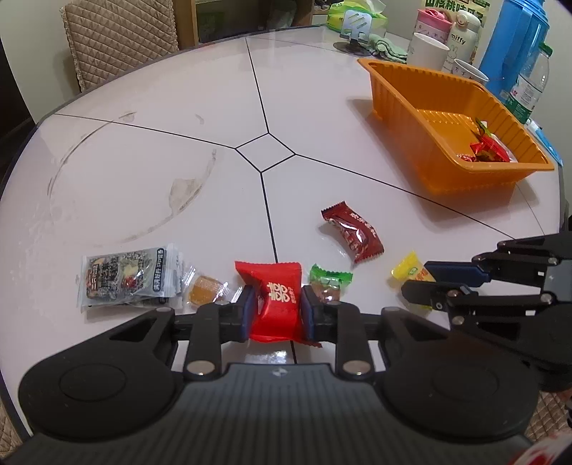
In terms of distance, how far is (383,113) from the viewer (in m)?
0.304

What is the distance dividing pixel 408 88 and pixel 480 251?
0.251 meters

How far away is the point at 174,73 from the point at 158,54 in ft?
2.271

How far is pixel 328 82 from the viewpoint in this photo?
1.217ft

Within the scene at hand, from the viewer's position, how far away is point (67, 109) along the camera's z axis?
1.077 feet

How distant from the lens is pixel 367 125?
1.017 feet

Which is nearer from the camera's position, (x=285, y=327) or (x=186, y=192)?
(x=285, y=327)

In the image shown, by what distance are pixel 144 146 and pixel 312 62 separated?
13.05 inches

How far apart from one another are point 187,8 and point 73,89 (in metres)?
0.672

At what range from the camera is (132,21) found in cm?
65.7

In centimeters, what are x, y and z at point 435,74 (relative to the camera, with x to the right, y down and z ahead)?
(23.8, -23.1, 30.8)

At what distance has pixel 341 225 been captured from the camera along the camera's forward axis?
0.207 m

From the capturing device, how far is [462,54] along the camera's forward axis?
0.406m

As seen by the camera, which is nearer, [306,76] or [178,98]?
[178,98]

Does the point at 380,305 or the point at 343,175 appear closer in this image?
the point at 380,305

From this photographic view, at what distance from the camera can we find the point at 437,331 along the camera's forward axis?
7.2 centimetres

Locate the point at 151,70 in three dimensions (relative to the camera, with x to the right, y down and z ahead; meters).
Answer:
(-0.234, -0.285, 0.387)

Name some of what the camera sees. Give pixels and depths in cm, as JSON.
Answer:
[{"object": "glossy red candy", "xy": [275, 300], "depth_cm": 14.5}, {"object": "table", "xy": [143, 161], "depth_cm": 25.4}]
